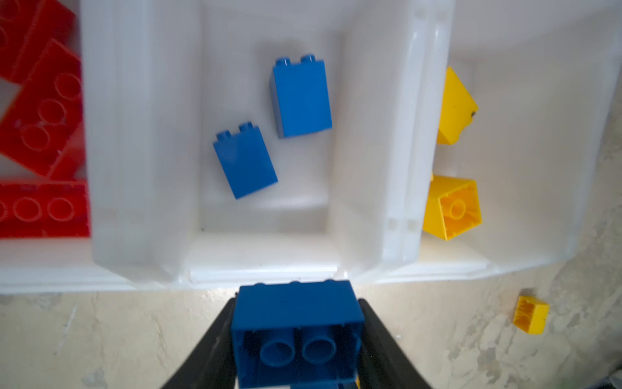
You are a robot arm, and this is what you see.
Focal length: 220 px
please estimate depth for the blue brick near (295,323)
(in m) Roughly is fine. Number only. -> 0.08
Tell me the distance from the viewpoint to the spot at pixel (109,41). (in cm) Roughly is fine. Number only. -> 7
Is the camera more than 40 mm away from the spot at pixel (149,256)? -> yes
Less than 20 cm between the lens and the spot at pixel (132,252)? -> yes
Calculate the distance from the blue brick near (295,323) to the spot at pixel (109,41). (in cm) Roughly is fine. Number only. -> 11
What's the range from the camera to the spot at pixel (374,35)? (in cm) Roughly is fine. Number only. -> 12
